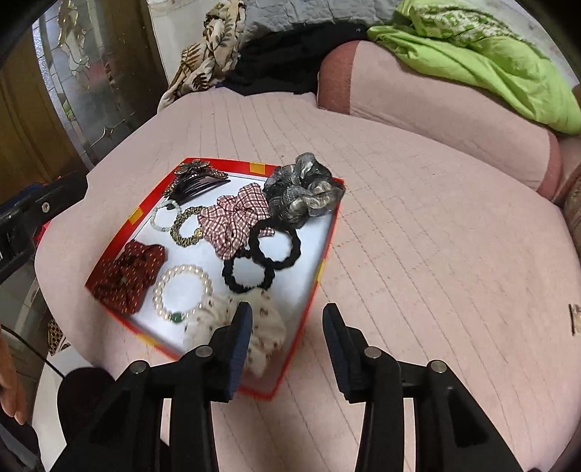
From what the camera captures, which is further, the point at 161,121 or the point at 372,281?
the point at 161,121

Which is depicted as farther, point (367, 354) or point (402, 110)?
point (402, 110)

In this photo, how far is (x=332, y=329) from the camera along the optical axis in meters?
0.09

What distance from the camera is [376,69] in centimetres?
42.5

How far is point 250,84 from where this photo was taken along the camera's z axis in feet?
1.92

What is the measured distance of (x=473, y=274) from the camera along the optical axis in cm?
22.7

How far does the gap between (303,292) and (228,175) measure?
222 mm

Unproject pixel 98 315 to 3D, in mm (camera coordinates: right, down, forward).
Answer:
(-255, 101, 205)

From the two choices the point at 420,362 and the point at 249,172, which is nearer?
the point at 420,362

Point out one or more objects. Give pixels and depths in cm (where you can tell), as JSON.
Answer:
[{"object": "red-rimmed tray", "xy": [329, 234], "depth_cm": 24.6}, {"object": "cream scrunchie", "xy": [257, 324]}]

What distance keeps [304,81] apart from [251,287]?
62.1 cm

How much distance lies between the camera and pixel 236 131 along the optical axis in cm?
44.8

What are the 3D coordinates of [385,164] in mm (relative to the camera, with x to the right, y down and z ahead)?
(166, -127, 359)

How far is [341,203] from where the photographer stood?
0.30 m

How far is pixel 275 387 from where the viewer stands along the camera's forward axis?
0.520 feet

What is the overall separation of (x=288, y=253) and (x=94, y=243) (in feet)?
1.09

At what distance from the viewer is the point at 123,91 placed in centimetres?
68.1

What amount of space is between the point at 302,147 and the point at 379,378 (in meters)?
0.40
